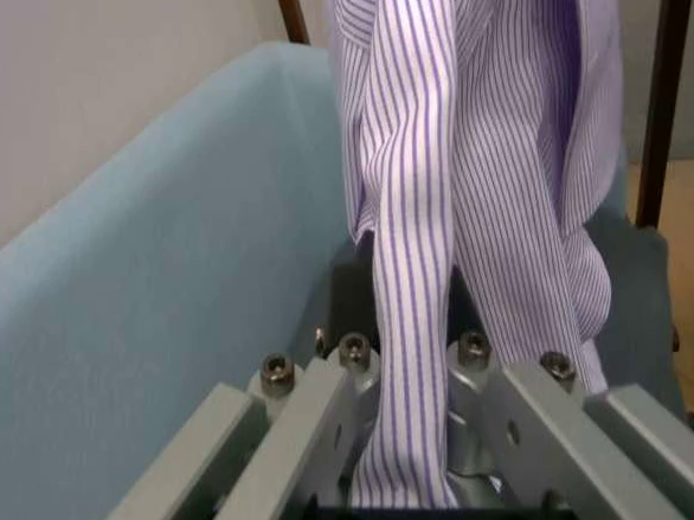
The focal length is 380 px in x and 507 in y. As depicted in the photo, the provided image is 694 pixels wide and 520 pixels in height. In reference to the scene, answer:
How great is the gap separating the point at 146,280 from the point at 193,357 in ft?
0.391

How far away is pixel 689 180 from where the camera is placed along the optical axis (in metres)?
1.108

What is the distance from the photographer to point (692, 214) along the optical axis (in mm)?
1037

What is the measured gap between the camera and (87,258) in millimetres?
461

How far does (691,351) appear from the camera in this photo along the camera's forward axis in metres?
0.834

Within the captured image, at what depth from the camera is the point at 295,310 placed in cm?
80.7

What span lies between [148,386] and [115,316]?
0.088 meters

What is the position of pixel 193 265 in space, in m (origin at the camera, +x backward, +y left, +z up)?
(-0.592, 0.237, -0.007)

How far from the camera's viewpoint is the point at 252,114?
0.710 metres

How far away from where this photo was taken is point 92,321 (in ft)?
1.520

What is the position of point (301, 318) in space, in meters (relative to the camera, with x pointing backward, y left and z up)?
(-0.813, 0.096, -0.092)

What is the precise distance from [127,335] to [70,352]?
0.068 metres

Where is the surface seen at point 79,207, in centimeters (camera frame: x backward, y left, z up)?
(-47.4, 33.2, 4.9)

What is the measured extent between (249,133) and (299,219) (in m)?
0.180

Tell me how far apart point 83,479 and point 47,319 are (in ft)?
0.494

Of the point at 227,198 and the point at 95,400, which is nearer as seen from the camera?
the point at 95,400

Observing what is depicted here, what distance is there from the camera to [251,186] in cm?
70.0

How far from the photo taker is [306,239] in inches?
33.10

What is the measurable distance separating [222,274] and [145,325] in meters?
0.144

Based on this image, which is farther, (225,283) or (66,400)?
(225,283)

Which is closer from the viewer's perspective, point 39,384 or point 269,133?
point 39,384
